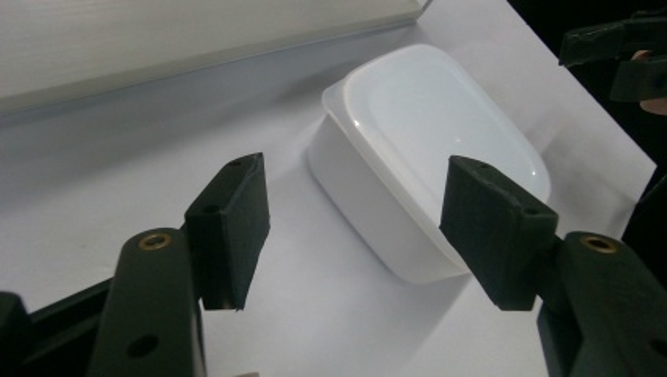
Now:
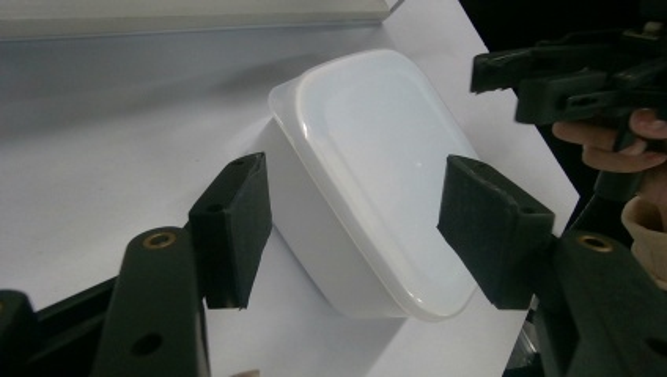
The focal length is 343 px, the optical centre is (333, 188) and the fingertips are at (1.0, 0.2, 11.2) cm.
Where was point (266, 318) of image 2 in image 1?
[330, 293]
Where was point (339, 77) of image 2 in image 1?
[379, 74]
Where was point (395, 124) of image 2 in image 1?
[434, 109]
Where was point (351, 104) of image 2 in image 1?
[392, 95]
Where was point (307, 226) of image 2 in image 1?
[364, 204]
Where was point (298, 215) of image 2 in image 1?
[355, 195]
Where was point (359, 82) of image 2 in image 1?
[397, 75]
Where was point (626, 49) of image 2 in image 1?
out of view
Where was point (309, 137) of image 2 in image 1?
[359, 127]
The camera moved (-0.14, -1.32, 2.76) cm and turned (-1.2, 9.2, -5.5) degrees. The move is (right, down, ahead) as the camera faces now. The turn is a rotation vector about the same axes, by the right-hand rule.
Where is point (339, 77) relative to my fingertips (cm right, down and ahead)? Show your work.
Match in image 1: (379, 74)
Lens distortion: small
With the camera's turn undone = (379, 74) rotated by (1.2, -9.2, 5.5) degrees = (335, 70)
Shift in y = 70 - 77 = -7 px, too small to triangulate
Depth by eye ≈ 15.7 cm
Right of the camera = (x - centre x) * depth / focal length = (339 - 333) * 15.7 / 343 = 0.3 cm
Down from the camera = (y - centre y) * depth / focal length = (77 - 188) * 15.7 / 343 = -5.1 cm
Offset = (right, down, depth) - fingertips = (0.3, -5.1, 15.7) - (1.0, 0.2, 11.2) = (-0.7, -5.3, 4.5) cm
Between the fingers? no
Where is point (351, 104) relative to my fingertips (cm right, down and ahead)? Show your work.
Match in image 1: (392, 95)
Lens distortion: small
With the camera's turn undone = (392, 95) rotated by (1.2, -9.2, 5.5) degrees = (345, 92)
Shift in y = 92 - 104 = -12 px
Pixels from centre = 92 - 188 = -96 px
Depth = (focal length * move down - pixels from centre * move ahead) / shift = (343 * (-1.32) - (-96) * 2.76) / (-12) = (-452.76 - (-264.96)) / (-12) = -187.8 / (-12) = 15.7 cm
Right of the camera = (x - centre x) * depth / focal length = (351 - 333) * 15.7 / 343 = 0.8 cm
Down from the camera = (y - centre y) * depth / focal length = (104 - 188) * 15.7 / 343 = -3.8 cm
Offset = (right, down, depth) - fingertips = (0.8, -3.8, 15.7) - (1.0, 0.2, 11.2) = (-0.2, -4.0, 4.5) cm
Between the fingers? no
